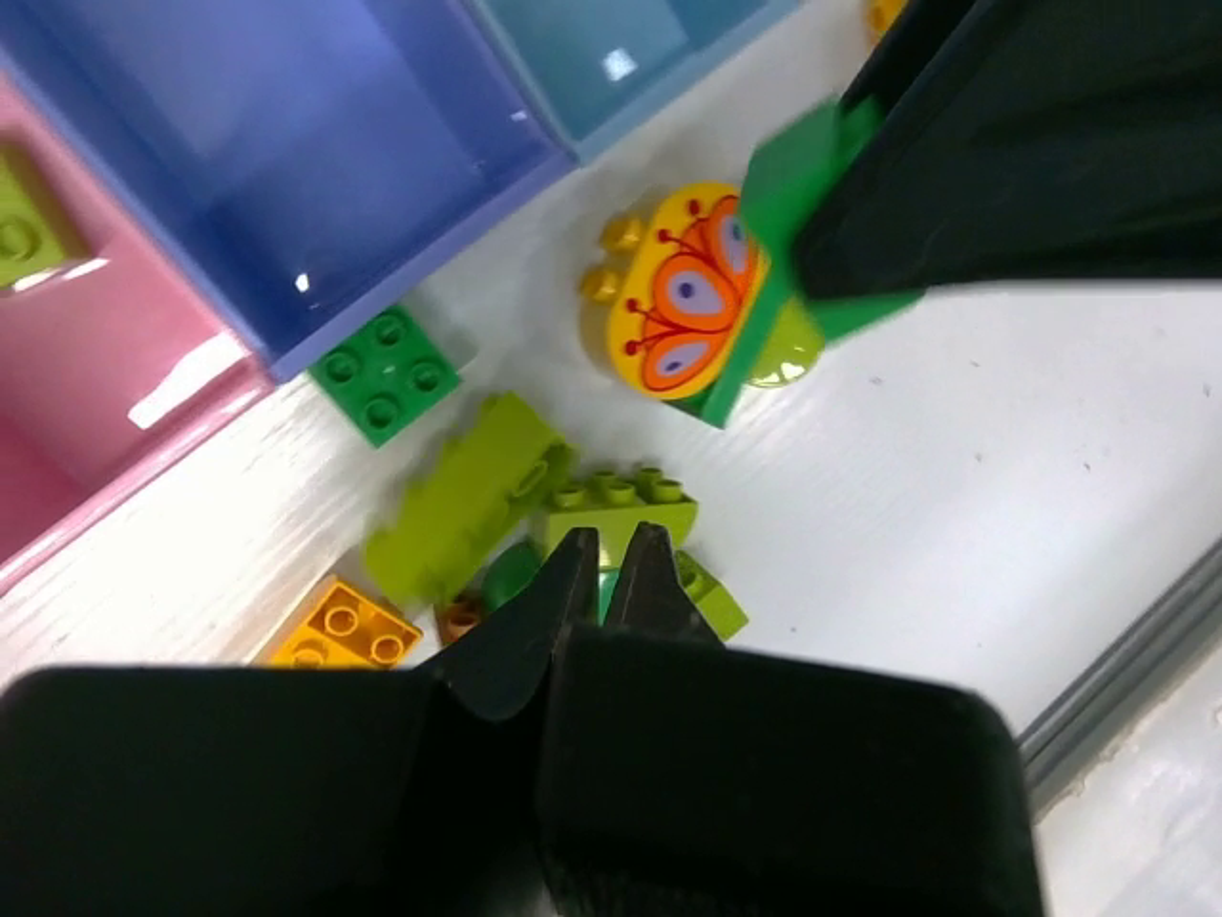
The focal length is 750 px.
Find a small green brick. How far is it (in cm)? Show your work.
Location: (384, 377)
Endpoints: (342, 410), (429, 341)
Apparent span = sqrt((429 - 342)^2 + (410 - 341)^2) = 111 px
Actual span: about 3.0 cm
Distance from the camera = focal length * actual span / apparent span = 750 * 3.0 / 111 = 20.3 cm
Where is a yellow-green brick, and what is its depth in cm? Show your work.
Location: (493, 476)
Endpoints: (382, 592), (542, 423)
Apparent span = sqrt((542 - 382)^2 + (592 - 423)^2) = 233 px
Actual span: about 7.0 cm
Distance from the camera = focal length * actual span / apparent span = 750 * 7.0 / 233 = 22.5 cm
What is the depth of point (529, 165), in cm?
15.5
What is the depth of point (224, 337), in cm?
20.5
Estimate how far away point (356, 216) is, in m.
0.207
